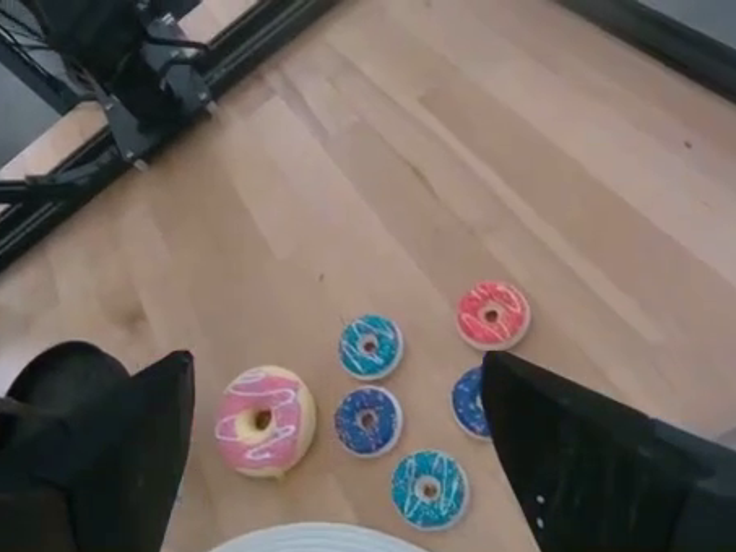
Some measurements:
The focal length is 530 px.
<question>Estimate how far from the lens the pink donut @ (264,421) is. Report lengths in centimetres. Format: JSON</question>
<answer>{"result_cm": 40.4}</answer>
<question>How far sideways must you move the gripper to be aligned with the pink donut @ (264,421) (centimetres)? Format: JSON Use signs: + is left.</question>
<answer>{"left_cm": 3.7}</answer>
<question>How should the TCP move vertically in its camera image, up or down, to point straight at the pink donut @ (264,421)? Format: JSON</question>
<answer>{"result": "down"}</answer>
